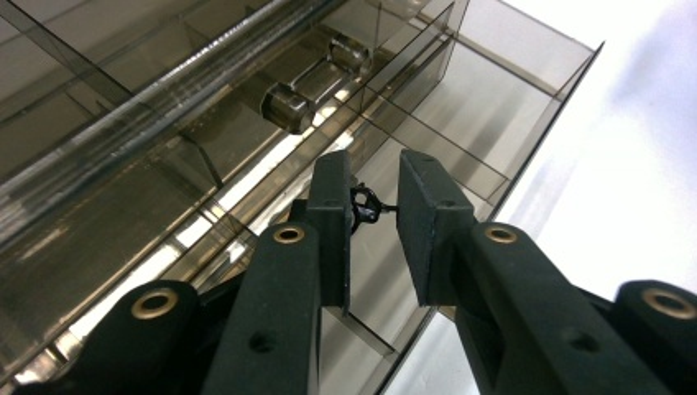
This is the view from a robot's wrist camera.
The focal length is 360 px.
> Okay, how far behind pixel (452, 254) does pixel (382, 303) sit, in mm? A rough figure will do.
72 millimetres
> Need to know if pixel (622, 196) is further from the camera than pixel (357, 280). (Y/N)
Y
> Give the depth of pixel (566, 74) relative to the camera. Report lengths in mm. A rough figure will do.
158 millimetres
> Depth to pixel (487, 125), please. Report lengths in mm. A rough figure will do.
208 millimetres
> How far back from the lens is pixel (489, 178), in mm? A rough figure will do.
190 millimetres
> How far is pixel (622, 196) located from pixel (489, 178), in mm? A rough figure will do.
71 millimetres
